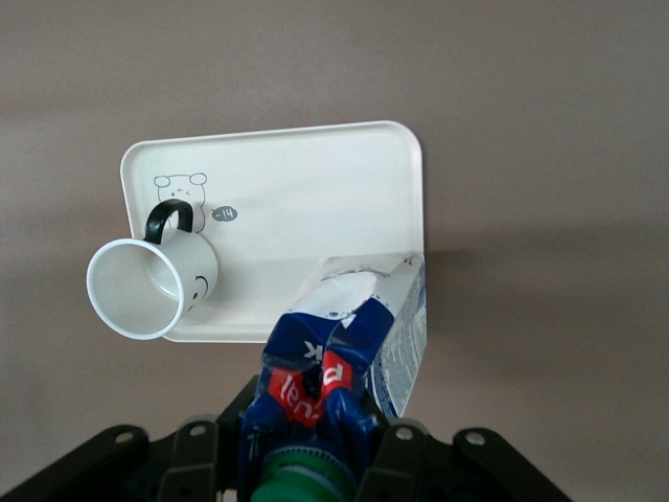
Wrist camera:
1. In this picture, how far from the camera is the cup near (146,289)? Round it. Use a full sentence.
Along the camera's viewing axis, the cup near (146,289) is 43 cm out.
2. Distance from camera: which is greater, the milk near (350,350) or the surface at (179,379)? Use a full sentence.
Of the milk near (350,350) and the surface at (179,379), the more distant from the viewpoint is the surface at (179,379).
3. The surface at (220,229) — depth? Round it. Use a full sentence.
The distance between the camera and the surface at (220,229) comes out to 43 cm.
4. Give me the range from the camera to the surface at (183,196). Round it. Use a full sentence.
The surface at (183,196) sits 42 cm from the camera.
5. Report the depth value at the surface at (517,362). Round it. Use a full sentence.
The scene depth at the surface at (517,362) is 41 cm.
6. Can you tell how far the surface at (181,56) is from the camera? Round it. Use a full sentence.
The distance between the lens and the surface at (181,56) is 39 cm.
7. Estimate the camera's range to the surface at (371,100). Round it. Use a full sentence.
Seen from the camera, the surface at (371,100) lies at a depth of 38 cm.
